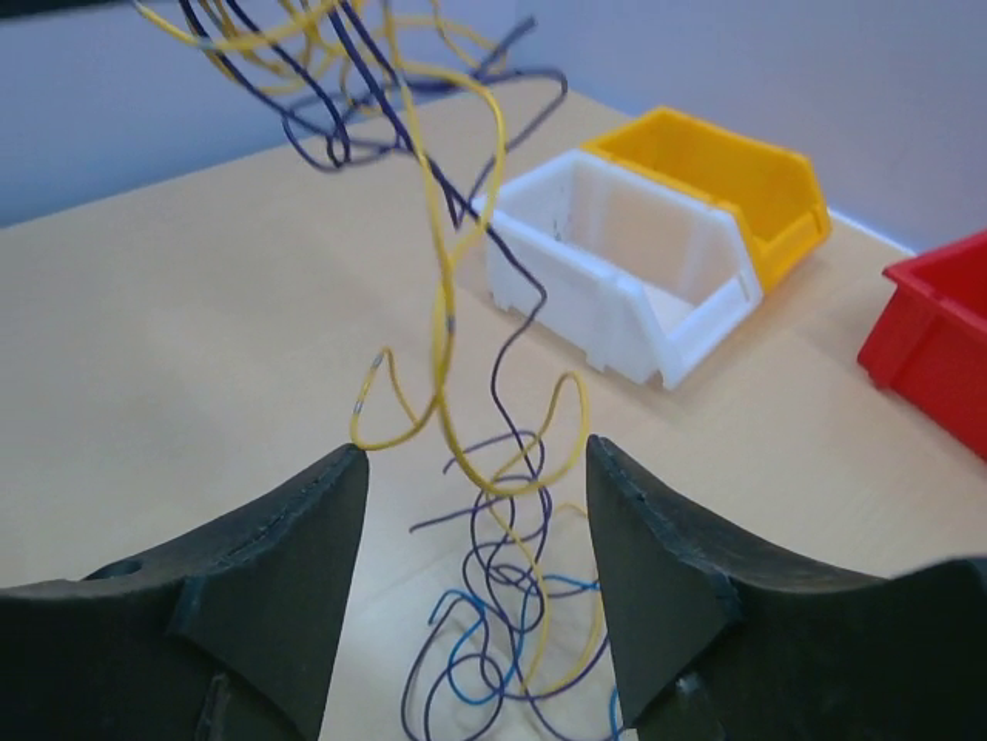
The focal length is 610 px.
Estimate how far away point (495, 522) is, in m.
0.337
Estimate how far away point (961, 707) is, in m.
0.034
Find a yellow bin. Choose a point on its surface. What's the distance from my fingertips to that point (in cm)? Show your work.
Where the fingertips would meet: at (475, 453), depth ≈ 14.9 cm
Yellow bin: at (765, 184), depth ≈ 50.0 cm
Forward = object depth − fingertip depth = 50.0 − 14.9 = 35.1 cm
Right of the fingertips ≈ 22.8 cm
Down from the fingertips ≈ -17.7 cm
Straight-line distance = √(forward² + right² + down²) = √(35.1² + 22.8² + (-17.7)²) = 45.4 cm
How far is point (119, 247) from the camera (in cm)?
52.0
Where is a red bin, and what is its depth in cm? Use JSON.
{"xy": [922, 351], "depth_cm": 37.7}
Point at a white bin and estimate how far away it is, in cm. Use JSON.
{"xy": [650, 253], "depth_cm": 47.0}
